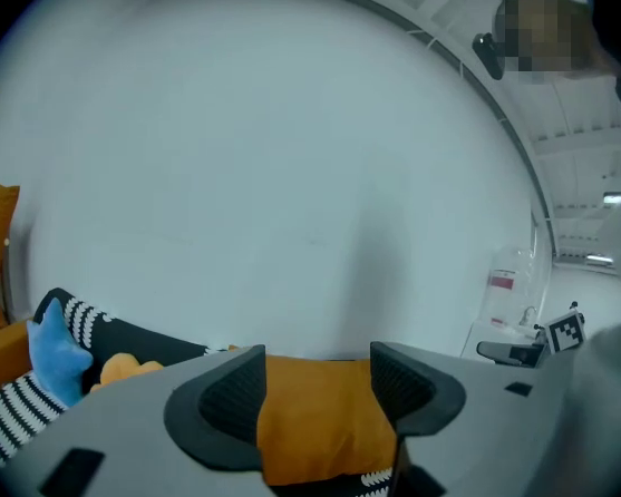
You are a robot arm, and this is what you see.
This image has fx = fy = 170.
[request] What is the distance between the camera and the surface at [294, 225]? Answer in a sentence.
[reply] Measured from the camera, the surface at [294, 225] is 47.3 centimeters away.
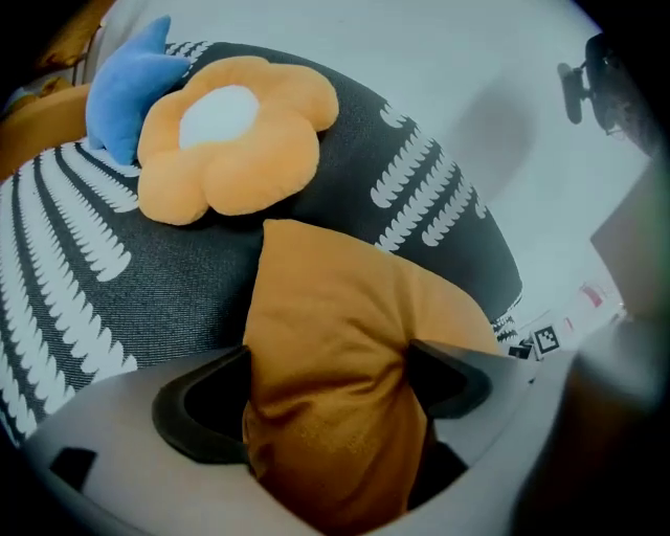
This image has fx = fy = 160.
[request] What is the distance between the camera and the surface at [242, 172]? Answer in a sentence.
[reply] Measured from the camera, the surface at [242, 172] is 12.9 centimeters away.
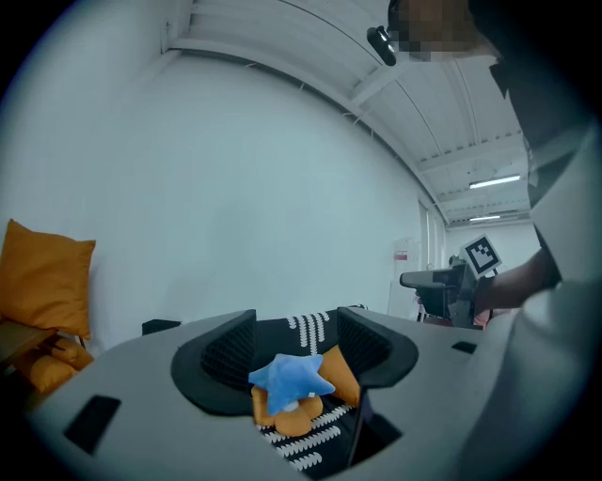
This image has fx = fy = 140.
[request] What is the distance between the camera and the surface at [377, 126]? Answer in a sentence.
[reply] Measured from the camera, the surface at [377, 126] is 133.4 centimeters away.
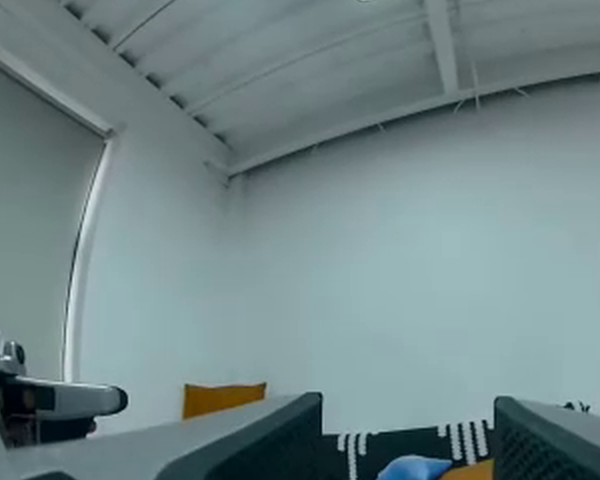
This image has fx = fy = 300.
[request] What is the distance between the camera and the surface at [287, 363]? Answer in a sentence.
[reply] Measured from the camera, the surface at [287, 363] is 193.0 centimeters away.
